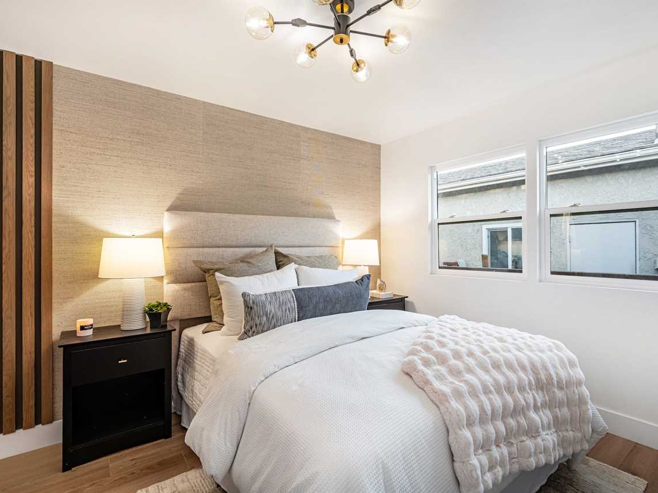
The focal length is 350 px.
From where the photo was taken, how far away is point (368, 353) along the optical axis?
5.49ft

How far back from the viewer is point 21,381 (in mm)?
2273

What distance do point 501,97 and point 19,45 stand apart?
3.33 meters

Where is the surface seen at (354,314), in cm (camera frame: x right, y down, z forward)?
(17, 44, 229)

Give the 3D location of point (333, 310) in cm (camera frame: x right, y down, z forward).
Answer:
(3, 44, 240)

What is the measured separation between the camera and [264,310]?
211 centimetres

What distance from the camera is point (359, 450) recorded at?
3.45ft

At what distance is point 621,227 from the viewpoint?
2.39 m

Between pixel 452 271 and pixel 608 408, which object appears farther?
pixel 452 271

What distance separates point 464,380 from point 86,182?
2.65m

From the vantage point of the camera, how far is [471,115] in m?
3.17

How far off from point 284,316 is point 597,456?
2073mm

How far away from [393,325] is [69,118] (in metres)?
2.54

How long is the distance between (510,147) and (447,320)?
1698 mm

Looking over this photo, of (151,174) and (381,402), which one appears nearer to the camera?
(381,402)

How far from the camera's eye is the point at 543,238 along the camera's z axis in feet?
9.07

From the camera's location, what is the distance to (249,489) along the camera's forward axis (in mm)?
1280

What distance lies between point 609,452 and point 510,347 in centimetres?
124

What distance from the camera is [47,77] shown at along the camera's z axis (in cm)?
235

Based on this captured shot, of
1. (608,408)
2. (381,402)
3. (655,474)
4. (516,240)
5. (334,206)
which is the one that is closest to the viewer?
(381,402)

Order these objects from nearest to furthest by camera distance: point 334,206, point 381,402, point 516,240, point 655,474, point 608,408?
point 381,402
point 655,474
point 608,408
point 516,240
point 334,206

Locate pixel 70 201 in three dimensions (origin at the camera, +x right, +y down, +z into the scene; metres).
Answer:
(-1.73, -0.30, 2.42)

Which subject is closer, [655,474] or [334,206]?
[655,474]
